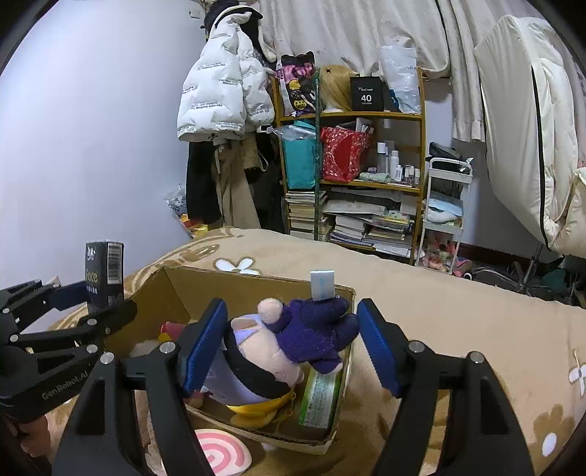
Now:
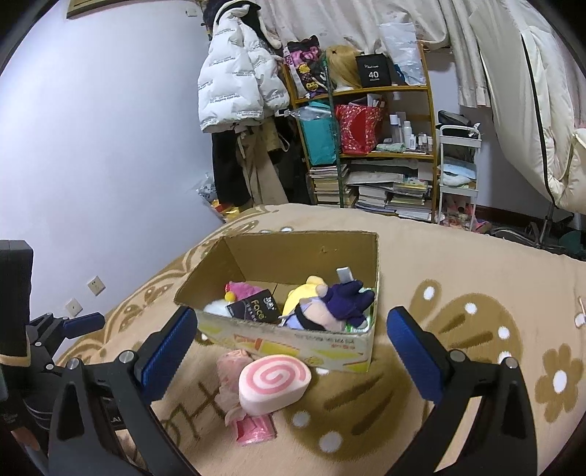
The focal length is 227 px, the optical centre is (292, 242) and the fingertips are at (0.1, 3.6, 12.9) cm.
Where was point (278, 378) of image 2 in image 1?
[211, 459]
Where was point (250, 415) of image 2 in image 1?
out of view
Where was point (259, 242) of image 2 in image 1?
[205, 279]
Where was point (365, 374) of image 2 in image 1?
[322, 457]
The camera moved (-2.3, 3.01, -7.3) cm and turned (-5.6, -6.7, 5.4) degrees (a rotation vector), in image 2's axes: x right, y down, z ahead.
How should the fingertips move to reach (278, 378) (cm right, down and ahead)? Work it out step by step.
Match in image 1: (211, 459)
Lens distortion: too large to triangulate
Estimated depth ≈ 20.6 cm
Right of the camera ≈ -1.4 cm
Down from the camera ≈ 14.2 cm
From the fingertips = (right, down, depth) - fingertips = (-1.4, 14.2, 20.6) - (0.1, 3.6, 12.9) = (-1.5, 10.6, 7.7) cm
Between the fingers? no
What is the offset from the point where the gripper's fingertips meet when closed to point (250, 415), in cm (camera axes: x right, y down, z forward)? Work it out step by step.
Match in image 1: out of view, so can't triangulate
Estimated depth ≈ 19.9 cm
Right of the camera ≈ -4.7 cm
Down from the camera ≈ 19.6 cm
From the fingertips = (right, down, depth) - fingertips = (-4.7, 19.6, 19.9) - (0.1, 3.6, 12.9) = (-4.8, 16.0, 7.0) cm
Between the fingers? no
